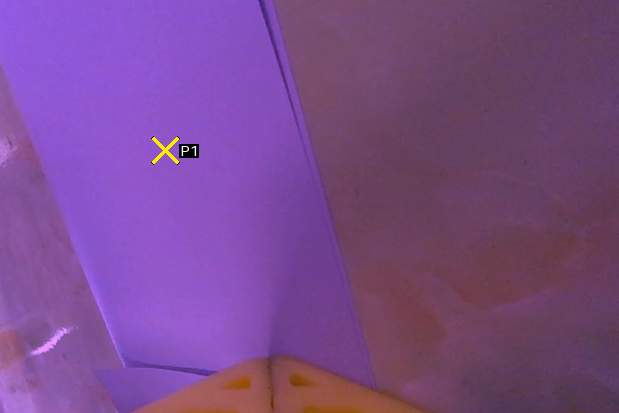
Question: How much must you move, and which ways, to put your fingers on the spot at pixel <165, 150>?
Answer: 22 mm to the left / 40 mm up / 23 mm forward

